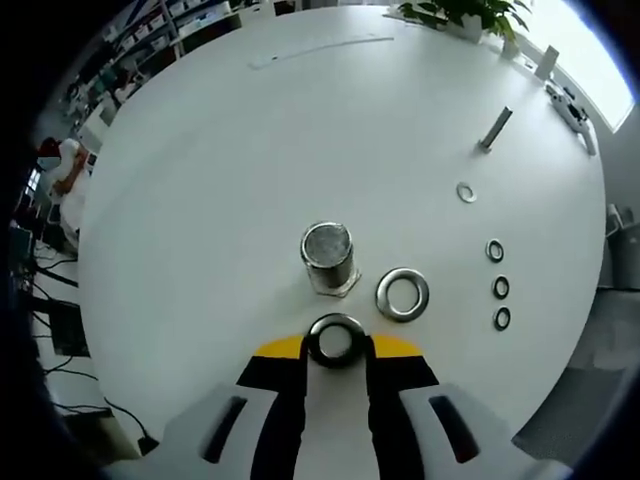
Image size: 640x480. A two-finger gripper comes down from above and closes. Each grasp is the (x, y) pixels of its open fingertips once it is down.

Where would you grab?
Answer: [[392, 253], [409, 335]]

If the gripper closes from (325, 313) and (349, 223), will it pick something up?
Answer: Yes

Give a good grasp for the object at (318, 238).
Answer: [[291, 279], [371, 258]]

